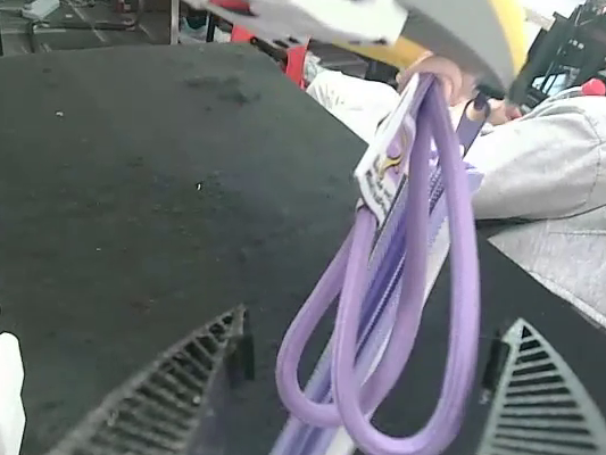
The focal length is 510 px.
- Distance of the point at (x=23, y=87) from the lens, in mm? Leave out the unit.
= 582
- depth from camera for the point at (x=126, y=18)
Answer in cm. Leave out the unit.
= 251
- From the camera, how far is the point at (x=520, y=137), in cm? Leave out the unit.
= 68
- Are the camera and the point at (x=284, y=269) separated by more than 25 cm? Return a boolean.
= true
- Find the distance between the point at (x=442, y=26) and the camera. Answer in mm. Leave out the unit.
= 124
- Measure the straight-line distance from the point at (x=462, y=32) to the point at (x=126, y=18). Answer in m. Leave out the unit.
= 2.72
